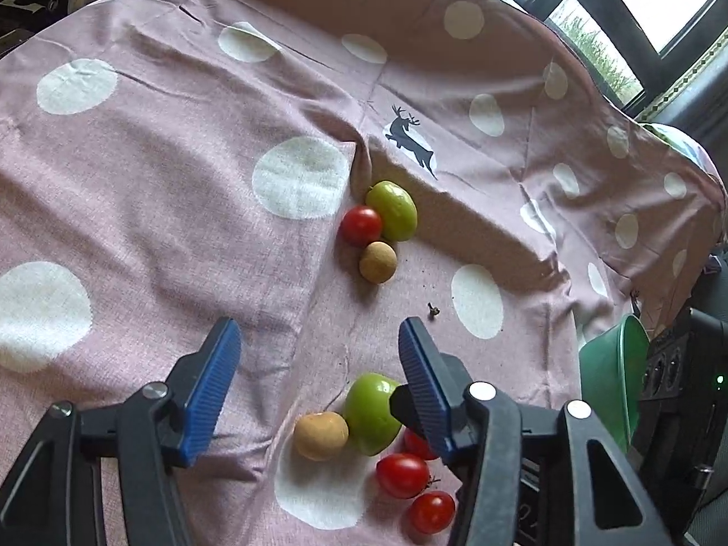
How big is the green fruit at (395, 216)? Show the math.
Real size ≈ 4.7 cm
Endpoints: (379, 182), (407, 239)
Size in pixels = sqrt((407 - 379)^2 + (239 - 182)^2) = 64 px
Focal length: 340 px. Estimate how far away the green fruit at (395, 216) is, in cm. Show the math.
Distance = focal length * real size / size in pixels = 340 * 4.7 / 64 = 25.0 cm
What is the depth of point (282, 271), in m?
0.18
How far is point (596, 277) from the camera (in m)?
0.42
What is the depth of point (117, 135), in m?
0.19
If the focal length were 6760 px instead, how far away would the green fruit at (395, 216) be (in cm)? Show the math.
Distance = focal length * real size / size in pixels = 6760 * 4.7 / 64 = 496.4 cm
